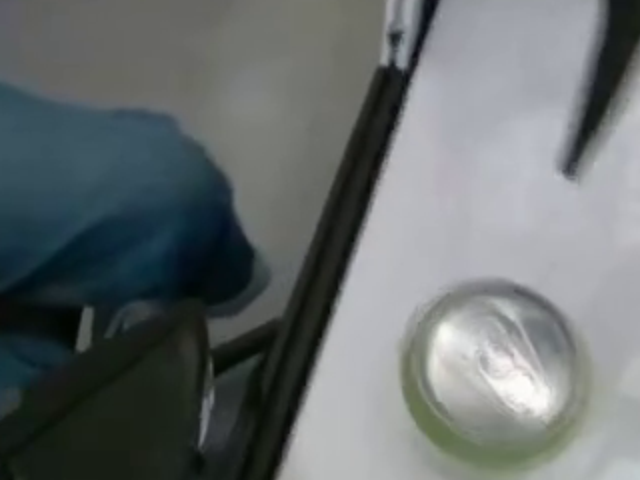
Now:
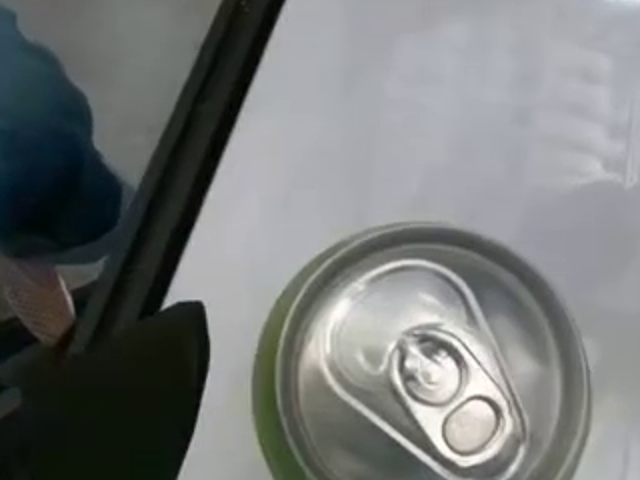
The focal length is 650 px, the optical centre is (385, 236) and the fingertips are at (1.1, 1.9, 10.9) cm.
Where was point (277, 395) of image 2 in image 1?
[417, 378]
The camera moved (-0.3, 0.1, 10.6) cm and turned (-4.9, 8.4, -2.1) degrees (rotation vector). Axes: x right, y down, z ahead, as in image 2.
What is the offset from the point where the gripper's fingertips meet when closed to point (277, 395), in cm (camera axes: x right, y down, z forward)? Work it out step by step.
In image 1: (417, 378)
Lens distortion: small
Without the rotation = (417, 378) rotated by (4.9, -8.4, 2.1) degrees = (318, 320)
Shift in y = 320 − 395 = -75 px
Pixels from centre = 320 − 236 = 84 px
Depth = (focal length × move down − pixels from centre × move ahead) ÷ shift = (650 × 0.1 − 84 × 10.6) ÷ (-75) = (65 − 890.4) ÷ (-75) = -825.4 ÷ (-75) = 11.0 cm
Right of the camera = (x − centre x) × depth ÷ focal length = (277 − 385) × 11.0 ÷ 650 = -1.8 cm
Down from the camera = (y − centre y) × depth ÷ focal length = (395 − 236) × 11.0 ÷ 650 = 2.7 cm
Offset = (right, down, depth) − fingertips = (-1.8, 2.7, 11.0) − (1.1, 1.9, 10.9) = (-2.9, 0.8, 0.1) cm
Between the fingers? maybe
